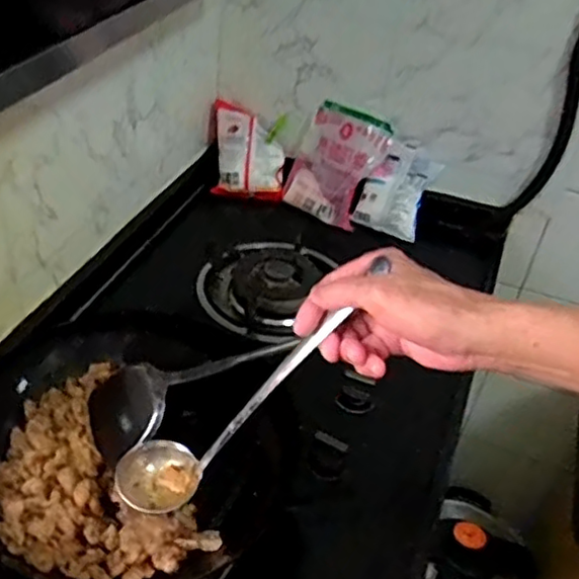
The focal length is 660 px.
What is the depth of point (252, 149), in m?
1.26
